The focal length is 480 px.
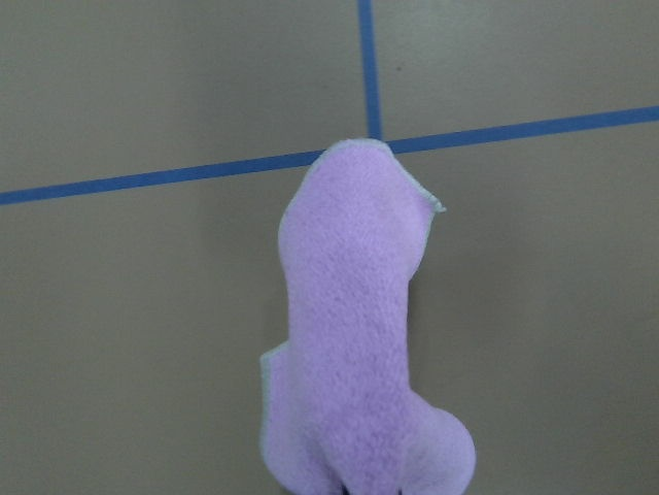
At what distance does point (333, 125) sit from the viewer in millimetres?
348

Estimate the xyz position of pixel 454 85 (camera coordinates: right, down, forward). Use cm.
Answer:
(8.8, -11.4, 33.8)

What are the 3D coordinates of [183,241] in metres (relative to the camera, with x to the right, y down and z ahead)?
(-0.111, -0.003, 0.359)

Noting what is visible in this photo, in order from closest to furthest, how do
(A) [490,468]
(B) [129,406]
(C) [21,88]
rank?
(A) [490,468] → (B) [129,406] → (C) [21,88]

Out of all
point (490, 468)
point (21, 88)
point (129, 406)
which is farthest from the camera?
point (21, 88)

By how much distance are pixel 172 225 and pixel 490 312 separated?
24.0 centimetres

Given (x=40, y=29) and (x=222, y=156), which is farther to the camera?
(x=40, y=29)

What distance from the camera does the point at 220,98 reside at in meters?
0.36

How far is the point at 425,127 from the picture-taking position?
1.111 ft

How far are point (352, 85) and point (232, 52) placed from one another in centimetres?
9.7

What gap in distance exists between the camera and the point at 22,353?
37.1 centimetres

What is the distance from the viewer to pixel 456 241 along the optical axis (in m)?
0.33

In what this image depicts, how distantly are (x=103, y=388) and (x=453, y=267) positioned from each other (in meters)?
0.28

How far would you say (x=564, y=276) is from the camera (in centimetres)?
32.1

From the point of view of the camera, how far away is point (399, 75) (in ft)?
1.13

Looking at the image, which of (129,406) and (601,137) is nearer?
(601,137)

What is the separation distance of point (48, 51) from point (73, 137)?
0.253 ft

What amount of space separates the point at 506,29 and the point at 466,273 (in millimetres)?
174

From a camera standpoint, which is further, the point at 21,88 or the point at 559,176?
the point at 21,88

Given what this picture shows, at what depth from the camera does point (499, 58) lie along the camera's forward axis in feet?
1.10

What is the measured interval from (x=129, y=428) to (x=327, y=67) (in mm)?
306

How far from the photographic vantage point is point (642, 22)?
32.4 centimetres

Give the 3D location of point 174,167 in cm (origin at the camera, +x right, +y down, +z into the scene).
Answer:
(-11.9, -6.0, 36.3)
